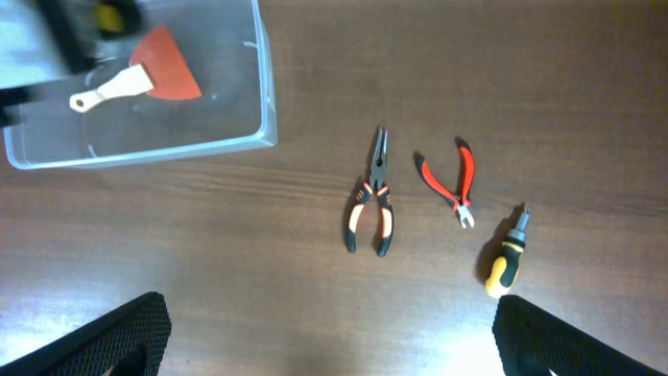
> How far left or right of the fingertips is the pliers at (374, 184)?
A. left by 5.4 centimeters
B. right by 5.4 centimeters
B
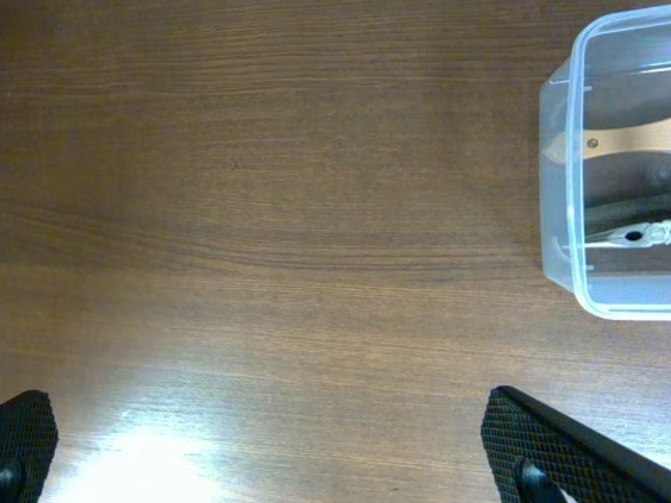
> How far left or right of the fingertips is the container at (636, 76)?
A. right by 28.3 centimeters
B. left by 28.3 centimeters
A
